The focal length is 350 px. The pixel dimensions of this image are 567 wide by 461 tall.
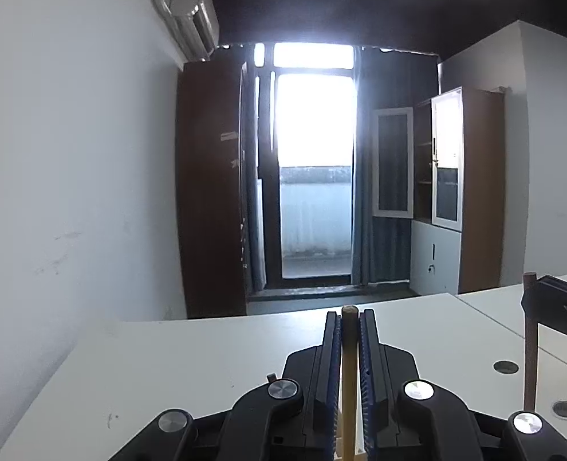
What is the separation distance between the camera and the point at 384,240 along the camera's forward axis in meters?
3.193

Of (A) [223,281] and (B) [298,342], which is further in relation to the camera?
(A) [223,281]

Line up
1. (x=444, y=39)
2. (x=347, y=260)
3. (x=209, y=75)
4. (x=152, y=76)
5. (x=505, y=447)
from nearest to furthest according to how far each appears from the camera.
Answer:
(x=505, y=447) < (x=152, y=76) < (x=209, y=75) < (x=444, y=39) < (x=347, y=260)

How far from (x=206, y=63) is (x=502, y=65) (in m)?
2.099

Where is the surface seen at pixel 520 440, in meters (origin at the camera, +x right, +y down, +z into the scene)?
(0.049, 0.046, 0.052)

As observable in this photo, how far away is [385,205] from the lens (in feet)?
10.175

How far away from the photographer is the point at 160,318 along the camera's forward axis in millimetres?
1789

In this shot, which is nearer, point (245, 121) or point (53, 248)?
point (53, 248)

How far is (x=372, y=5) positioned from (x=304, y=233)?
2.203 m

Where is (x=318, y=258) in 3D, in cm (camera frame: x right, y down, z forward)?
(35.0, 27.7, 349.2)

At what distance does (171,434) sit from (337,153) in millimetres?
3361

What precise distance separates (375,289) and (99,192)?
2.624m

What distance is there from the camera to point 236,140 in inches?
87.30

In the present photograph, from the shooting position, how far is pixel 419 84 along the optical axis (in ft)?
9.754

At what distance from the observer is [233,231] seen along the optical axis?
2328 mm

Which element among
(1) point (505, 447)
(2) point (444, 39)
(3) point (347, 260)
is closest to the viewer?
(1) point (505, 447)

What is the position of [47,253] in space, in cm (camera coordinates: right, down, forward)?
(-65.8, 5.8, 80.8)

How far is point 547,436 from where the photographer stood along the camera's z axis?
0.050 meters

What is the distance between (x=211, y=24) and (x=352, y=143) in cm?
171.7

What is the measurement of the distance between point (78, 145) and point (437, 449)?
121.1 centimetres

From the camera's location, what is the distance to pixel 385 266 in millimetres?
3225

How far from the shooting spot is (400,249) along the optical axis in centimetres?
312.9
